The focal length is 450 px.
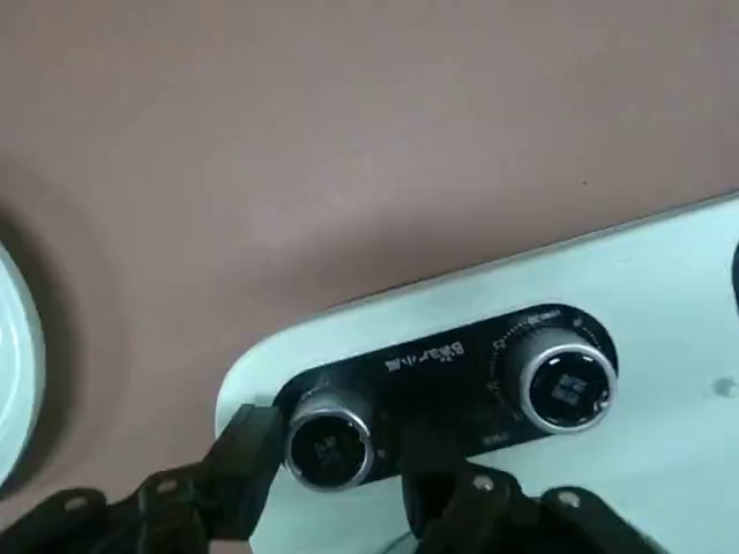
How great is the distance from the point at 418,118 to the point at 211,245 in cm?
12.0

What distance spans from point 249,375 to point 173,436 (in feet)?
0.326

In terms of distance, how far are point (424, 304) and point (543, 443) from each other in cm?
7.3

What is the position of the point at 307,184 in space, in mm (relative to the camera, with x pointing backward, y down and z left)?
(-220, -48, 32)

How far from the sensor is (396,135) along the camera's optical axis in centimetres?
21.6

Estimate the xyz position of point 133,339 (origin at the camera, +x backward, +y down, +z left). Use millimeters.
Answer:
(-233, 31, 126)

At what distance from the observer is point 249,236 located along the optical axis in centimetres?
22.4

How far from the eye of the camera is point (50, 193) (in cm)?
22.7

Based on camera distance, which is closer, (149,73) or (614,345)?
(614,345)

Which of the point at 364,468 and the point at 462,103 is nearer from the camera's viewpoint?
the point at 364,468

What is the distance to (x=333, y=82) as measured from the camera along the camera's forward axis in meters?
0.214

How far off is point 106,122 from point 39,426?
16.7 centimetres

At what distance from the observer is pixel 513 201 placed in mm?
216

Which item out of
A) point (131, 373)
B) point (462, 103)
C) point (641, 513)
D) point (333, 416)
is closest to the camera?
point (333, 416)

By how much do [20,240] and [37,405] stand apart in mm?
85

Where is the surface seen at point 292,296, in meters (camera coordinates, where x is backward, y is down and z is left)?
(-0.227, 0.007, 0.041)

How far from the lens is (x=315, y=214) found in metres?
0.222

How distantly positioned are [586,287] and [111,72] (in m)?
0.240

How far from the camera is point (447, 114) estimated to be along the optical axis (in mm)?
213

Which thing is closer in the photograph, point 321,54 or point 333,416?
point 333,416

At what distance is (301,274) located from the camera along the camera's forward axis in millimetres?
225

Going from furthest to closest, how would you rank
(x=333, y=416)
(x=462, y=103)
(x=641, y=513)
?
1. (x=462, y=103)
2. (x=641, y=513)
3. (x=333, y=416)

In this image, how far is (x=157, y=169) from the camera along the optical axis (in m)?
0.223
